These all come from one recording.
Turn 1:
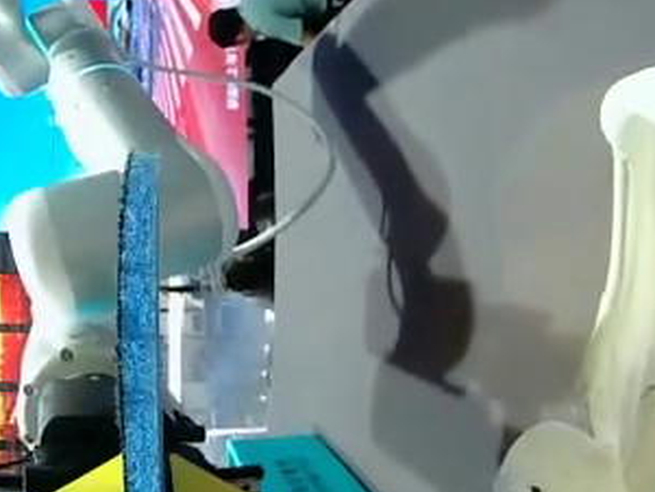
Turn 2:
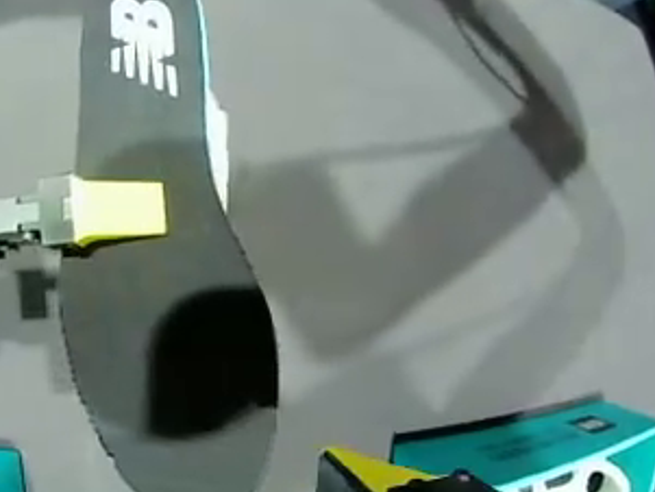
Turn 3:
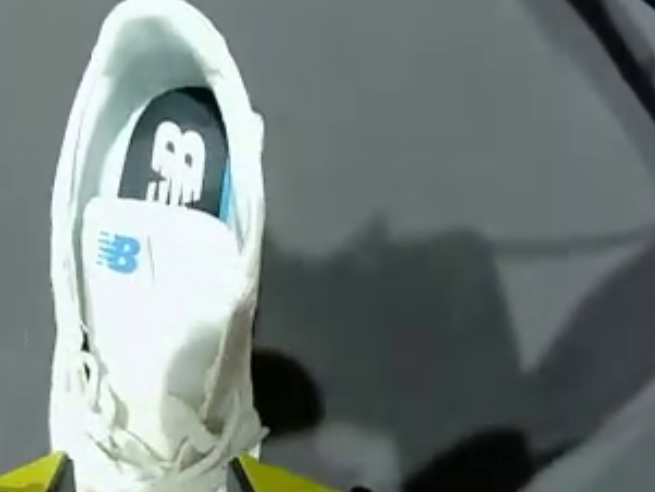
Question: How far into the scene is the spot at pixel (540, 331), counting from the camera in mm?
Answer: about 295 mm

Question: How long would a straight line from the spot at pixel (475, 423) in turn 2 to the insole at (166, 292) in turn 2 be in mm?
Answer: about 447 mm

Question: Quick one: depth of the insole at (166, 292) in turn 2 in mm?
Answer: about 178 mm

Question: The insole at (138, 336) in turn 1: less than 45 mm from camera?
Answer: nope

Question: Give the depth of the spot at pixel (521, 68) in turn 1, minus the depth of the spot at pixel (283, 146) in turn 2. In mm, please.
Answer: -132 mm

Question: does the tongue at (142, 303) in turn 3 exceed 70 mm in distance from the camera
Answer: yep

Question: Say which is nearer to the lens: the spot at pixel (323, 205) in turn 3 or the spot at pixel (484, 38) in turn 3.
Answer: the spot at pixel (323, 205) in turn 3

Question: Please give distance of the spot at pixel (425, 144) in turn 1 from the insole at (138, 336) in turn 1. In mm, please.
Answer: about 412 mm

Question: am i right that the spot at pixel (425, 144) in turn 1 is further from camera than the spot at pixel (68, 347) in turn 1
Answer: yep

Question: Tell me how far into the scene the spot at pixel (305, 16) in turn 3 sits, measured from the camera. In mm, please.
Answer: about 292 mm

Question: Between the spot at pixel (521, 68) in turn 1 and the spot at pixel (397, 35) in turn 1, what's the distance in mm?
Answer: about 196 mm

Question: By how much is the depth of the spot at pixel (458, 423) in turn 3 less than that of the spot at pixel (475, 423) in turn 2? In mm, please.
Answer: 230 mm

